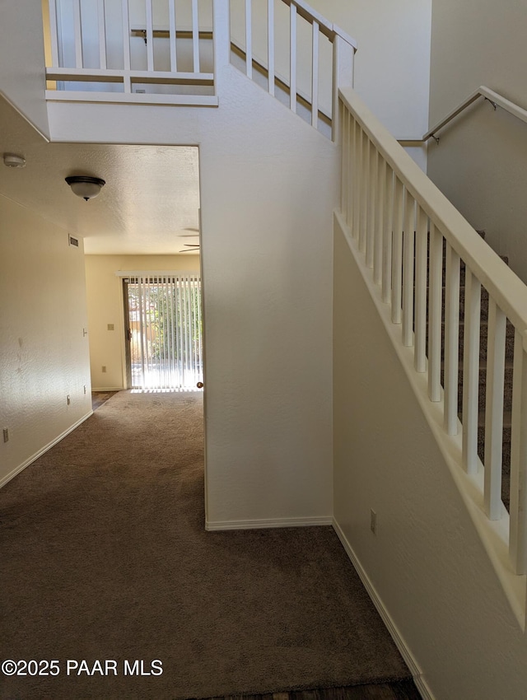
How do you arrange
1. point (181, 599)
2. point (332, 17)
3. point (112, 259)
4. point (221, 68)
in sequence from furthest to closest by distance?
point (112, 259)
point (332, 17)
point (221, 68)
point (181, 599)

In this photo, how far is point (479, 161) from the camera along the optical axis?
2871 millimetres

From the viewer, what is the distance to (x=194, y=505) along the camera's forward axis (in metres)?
2.85

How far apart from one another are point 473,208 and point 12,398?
3.82m

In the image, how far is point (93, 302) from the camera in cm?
716

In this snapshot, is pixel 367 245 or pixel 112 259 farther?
pixel 112 259

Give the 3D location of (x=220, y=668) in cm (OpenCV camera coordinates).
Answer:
(-16, 118, 154)

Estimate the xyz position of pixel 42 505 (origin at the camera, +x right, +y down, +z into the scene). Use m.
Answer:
(-1.54, 1.08, 2.88)

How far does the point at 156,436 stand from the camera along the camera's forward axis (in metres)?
4.49

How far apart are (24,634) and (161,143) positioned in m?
2.40

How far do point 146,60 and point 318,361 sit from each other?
8.49 feet

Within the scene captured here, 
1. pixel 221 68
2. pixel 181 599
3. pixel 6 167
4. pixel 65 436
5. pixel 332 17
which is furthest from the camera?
pixel 65 436

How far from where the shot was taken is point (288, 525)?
2516 millimetres

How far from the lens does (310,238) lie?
7.88ft

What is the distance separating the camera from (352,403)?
2133mm

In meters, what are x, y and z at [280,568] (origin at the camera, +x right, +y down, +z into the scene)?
(0.09, 1.12, 2.12)

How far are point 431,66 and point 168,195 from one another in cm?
247

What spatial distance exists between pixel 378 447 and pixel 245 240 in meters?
1.33

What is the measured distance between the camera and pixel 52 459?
149 inches

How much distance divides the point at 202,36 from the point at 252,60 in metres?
0.65

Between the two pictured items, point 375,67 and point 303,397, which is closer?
point 303,397

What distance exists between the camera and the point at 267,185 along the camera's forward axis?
2344mm

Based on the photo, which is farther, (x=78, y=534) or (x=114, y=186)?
(x=114, y=186)
